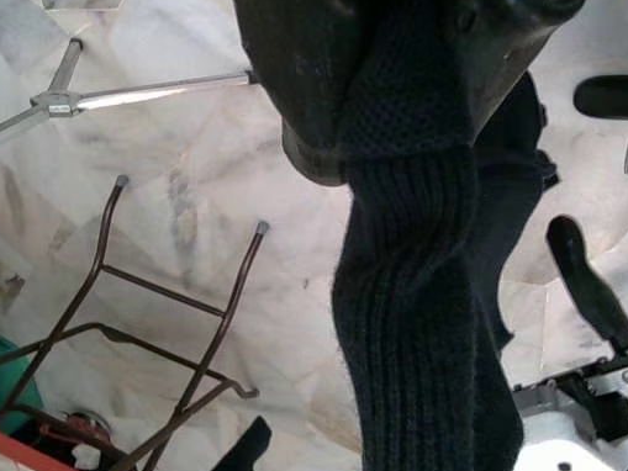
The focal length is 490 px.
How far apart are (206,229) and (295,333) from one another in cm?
36.0

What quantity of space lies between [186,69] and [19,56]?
1.523ft

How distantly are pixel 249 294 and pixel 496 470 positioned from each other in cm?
124.6

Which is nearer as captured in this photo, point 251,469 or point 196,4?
point 251,469

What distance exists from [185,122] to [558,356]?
3.118 ft

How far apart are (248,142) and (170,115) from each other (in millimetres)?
189

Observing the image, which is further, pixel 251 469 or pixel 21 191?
pixel 21 191

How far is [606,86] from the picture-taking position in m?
0.726

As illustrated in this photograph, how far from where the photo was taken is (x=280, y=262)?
1.204 metres

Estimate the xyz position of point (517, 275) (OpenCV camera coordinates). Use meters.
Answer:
(0.408, 0.080, 0.969)

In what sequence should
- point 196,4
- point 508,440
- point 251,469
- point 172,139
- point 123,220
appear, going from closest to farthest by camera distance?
point 508,440 < point 251,469 < point 196,4 < point 172,139 < point 123,220

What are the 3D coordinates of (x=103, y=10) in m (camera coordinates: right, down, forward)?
(-0.438, -0.469, 1.024)

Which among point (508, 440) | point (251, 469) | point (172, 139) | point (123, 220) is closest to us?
point (508, 440)

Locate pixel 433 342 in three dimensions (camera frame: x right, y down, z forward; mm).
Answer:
(15, 13, 60)

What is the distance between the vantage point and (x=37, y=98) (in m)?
0.826

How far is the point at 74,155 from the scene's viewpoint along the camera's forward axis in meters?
1.260

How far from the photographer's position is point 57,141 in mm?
1257

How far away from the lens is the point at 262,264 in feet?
4.042

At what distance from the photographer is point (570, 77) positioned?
75.5 centimetres

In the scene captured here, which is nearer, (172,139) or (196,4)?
(196,4)

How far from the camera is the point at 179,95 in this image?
1052mm

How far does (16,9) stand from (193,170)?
52.5 centimetres

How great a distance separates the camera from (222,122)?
105.0 centimetres
